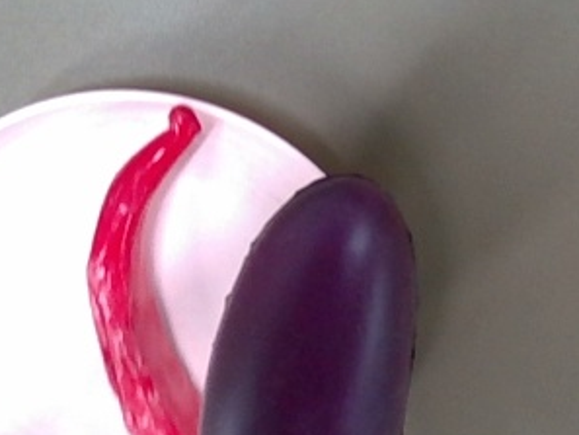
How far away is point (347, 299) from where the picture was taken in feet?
0.492

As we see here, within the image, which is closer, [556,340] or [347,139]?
[347,139]

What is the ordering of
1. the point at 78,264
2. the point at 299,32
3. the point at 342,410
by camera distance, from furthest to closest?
the point at 78,264 > the point at 299,32 > the point at 342,410

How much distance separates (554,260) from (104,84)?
0.635 feet

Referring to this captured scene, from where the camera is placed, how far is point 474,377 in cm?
33.2

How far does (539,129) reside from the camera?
0.952 feet

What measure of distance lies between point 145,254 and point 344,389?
0.574 feet

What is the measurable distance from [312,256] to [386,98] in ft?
0.492

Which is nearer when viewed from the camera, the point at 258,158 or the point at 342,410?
the point at 342,410

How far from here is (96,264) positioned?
295 mm

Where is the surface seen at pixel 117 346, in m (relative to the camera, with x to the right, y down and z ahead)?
(-0.068, 0.051, 0.304)

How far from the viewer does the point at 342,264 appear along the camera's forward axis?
0.152 metres

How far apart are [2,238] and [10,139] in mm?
42

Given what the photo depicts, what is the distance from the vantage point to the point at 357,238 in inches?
6.04

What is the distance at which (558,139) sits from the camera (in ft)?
0.956

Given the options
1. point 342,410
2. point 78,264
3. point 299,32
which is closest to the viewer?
point 342,410

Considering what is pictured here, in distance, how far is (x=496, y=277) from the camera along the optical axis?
31.4cm

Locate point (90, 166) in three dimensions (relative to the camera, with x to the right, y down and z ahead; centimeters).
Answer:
(-7.6, -1.9, 29.6)

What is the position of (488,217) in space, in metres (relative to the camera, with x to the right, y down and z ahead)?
(0.081, 0.000, 0.304)

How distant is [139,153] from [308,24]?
7.9cm

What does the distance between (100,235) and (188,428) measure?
91mm

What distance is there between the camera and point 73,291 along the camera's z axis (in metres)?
0.317

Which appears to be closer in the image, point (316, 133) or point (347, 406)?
point (347, 406)
